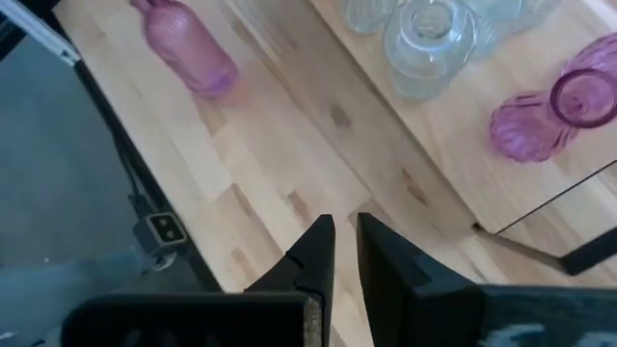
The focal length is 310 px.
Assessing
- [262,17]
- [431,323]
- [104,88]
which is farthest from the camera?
[104,88]

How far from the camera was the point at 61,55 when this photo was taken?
1.550ft

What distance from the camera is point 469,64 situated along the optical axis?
1.015 feet

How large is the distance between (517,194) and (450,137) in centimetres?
8.0

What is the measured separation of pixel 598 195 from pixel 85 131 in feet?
4.85

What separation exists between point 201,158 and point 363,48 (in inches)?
9.82

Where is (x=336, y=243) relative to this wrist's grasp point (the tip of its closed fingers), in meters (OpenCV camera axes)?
(0.016, 0.064, 0.261)

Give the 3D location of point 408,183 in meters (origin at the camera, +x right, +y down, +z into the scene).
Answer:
(0.107, 0.011, 0.357)

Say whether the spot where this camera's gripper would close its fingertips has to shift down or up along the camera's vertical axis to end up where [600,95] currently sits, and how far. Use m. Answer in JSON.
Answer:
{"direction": "up", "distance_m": 0.066}

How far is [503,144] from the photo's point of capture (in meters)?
0.26

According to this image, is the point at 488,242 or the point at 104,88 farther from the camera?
the point at 104,88

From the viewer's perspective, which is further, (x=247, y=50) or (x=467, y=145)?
(x=247, y=50)

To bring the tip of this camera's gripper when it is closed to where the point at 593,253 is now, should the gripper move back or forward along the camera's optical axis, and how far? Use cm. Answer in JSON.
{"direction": "forward", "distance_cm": 5.1}

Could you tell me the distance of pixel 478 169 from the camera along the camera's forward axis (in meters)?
0.30

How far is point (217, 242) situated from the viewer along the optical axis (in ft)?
1.33

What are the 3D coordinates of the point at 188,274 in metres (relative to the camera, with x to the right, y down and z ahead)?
(-0.166, 0.132, 0.410)

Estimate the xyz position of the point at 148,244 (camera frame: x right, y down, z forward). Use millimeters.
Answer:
(-194, 83, 365)

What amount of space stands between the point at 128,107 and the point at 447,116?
430mm

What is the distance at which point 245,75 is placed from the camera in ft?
1.36

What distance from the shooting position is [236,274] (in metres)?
0.40

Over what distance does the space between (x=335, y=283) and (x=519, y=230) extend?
0.682 feet

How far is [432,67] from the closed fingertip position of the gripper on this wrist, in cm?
18.0

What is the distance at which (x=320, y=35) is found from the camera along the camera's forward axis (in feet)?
1.29

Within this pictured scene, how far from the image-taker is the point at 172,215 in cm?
40.8

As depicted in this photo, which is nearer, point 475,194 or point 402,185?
point 475,194

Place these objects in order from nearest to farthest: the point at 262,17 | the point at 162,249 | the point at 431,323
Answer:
1. the point at 431,323
2. the point at 162,249
3. the point at 262,17

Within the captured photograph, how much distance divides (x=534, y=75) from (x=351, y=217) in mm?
232
